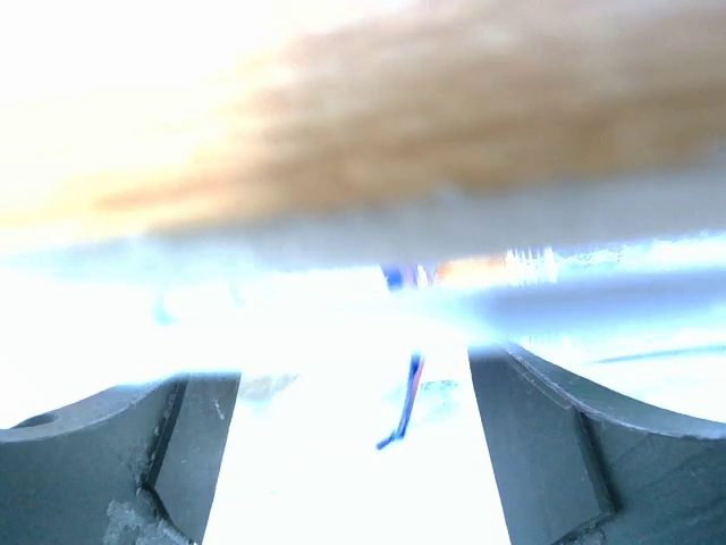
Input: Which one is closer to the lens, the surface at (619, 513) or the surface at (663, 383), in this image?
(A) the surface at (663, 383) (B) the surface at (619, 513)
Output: B
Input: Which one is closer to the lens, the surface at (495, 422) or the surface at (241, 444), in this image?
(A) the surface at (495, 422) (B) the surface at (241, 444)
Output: A
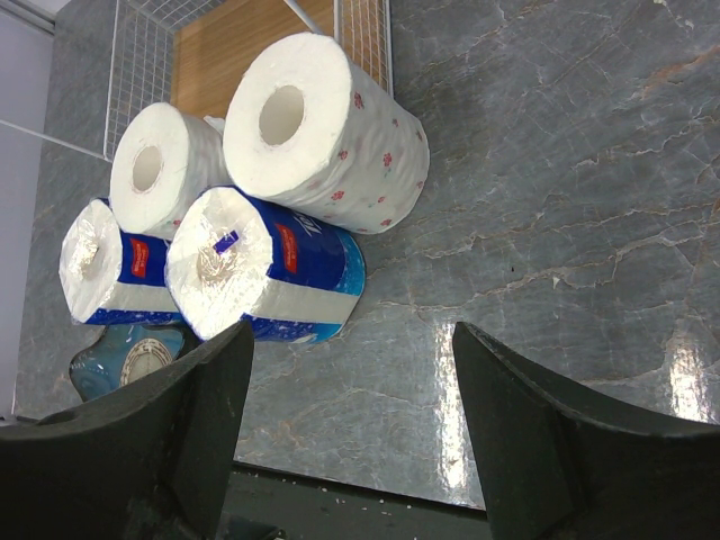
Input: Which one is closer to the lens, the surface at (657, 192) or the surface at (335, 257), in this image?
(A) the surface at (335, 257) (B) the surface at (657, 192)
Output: B
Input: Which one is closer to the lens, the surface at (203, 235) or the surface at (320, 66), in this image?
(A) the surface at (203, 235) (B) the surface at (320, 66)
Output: B
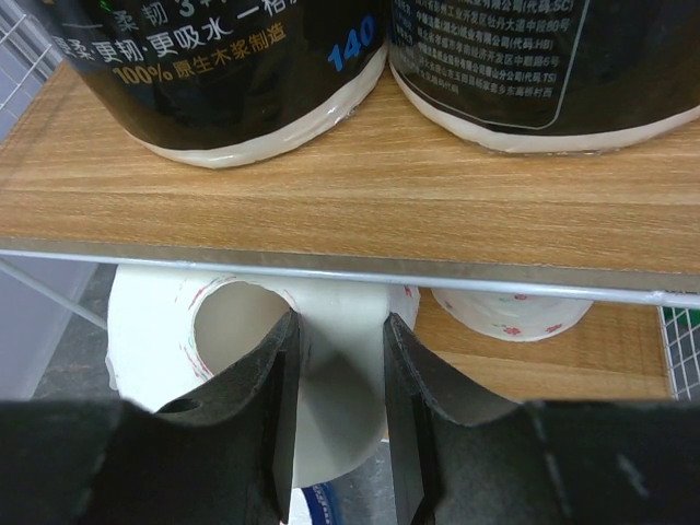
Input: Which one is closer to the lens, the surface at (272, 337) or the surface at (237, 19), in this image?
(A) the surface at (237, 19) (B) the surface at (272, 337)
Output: A
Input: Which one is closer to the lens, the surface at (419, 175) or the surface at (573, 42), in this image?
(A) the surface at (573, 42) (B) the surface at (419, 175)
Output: A
